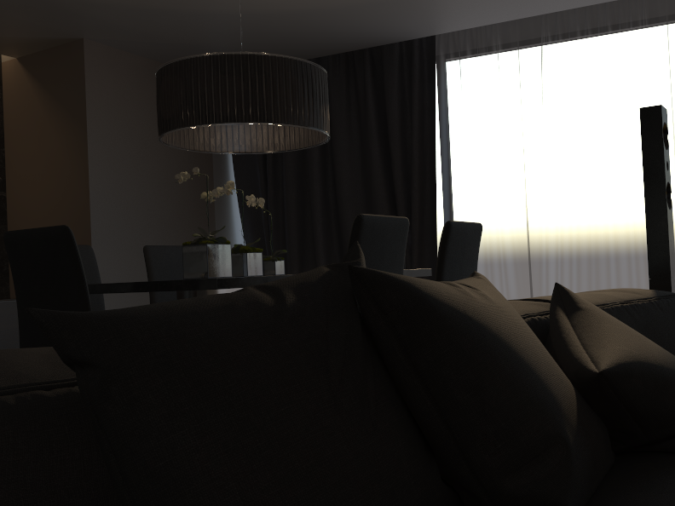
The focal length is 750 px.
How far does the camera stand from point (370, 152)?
20.0 ft

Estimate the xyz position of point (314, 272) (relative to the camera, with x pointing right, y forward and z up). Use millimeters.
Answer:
(-30, 1008, -26)

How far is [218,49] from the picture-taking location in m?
5.81

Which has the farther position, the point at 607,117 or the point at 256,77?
the point at 607,117

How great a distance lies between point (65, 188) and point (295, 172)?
181 cm

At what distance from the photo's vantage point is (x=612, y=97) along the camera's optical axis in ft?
17.5

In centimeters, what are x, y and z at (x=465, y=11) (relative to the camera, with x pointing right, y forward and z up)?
(87, 505, 165)

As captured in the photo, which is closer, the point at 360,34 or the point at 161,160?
the point at 360,34

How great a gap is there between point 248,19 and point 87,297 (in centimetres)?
304

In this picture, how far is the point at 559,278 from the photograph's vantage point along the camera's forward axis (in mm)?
5539

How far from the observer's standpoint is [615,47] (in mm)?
5370

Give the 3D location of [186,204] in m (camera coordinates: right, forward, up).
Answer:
(-1.23, 6.29, 0.40)

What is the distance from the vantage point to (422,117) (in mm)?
5920

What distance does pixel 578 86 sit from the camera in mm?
5440

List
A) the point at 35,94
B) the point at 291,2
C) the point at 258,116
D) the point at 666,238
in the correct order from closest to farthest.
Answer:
1. the point at 666,238
2. the point at 258,116
3. the point at 291,2
4. the point at 35,94

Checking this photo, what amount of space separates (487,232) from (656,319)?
3999 millimetres

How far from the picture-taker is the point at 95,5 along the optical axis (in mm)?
4841

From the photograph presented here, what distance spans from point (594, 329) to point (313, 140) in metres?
2.59

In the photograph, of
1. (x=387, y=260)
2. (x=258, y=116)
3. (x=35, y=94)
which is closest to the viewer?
(x=387, y=260)

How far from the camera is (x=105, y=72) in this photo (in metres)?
5.63

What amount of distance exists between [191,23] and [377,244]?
3.11 meters

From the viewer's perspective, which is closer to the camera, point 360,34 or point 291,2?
point 291,2

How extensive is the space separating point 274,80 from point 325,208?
306cm
